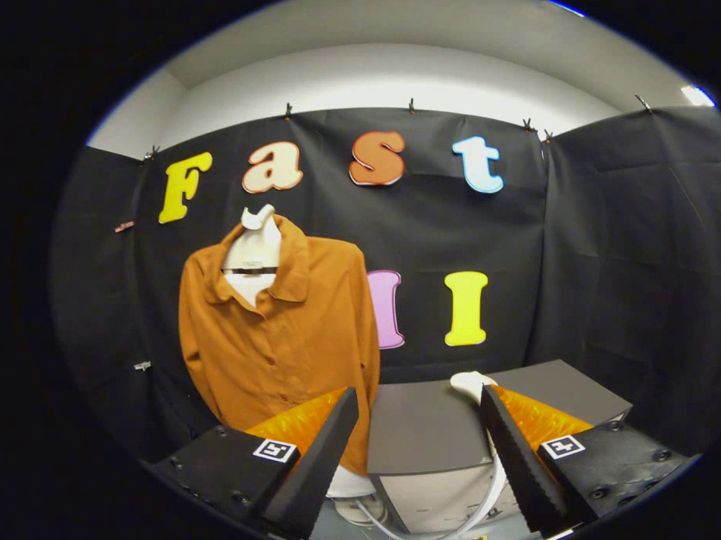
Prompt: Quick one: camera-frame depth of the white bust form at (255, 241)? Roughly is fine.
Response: 47 cm

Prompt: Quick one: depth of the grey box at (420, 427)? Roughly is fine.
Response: 38 cm

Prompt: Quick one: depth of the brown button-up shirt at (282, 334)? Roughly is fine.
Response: 44 cm

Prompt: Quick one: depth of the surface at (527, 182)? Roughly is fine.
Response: 80 cm

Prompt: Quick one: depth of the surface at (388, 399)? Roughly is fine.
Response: 50 cm

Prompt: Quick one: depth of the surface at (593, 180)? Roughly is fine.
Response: 60 cm

